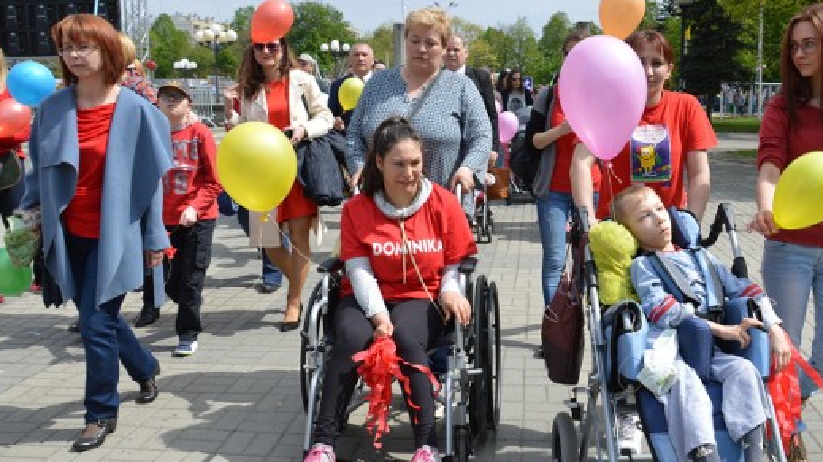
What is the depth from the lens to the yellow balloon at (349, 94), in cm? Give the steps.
Edge pixels: (357, 77), (342, 111)
Physical size across the line of sight ~ 40.3 cm
Apparent size = sqrt((357 - 342)**2 + (111 - 77)**2) = 37 px
Focal length ~ 830 px
Depth = focal length * physical size / apparent size = 830 * 40.3 / 37 = 904.0 cm
